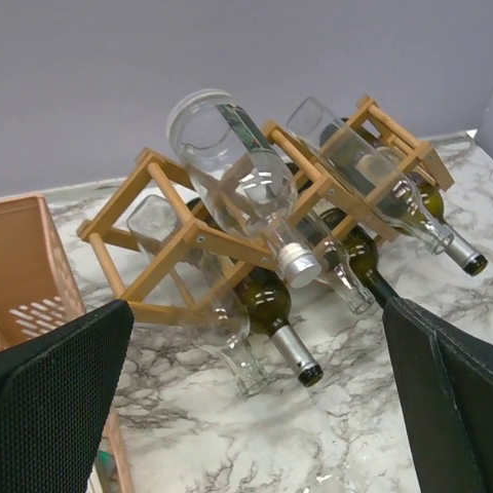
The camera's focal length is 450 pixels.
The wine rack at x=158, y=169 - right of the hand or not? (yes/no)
No.
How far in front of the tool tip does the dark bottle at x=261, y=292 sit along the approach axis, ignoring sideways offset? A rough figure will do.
0.22 m.
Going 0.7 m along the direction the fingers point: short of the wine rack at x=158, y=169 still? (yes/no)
No.
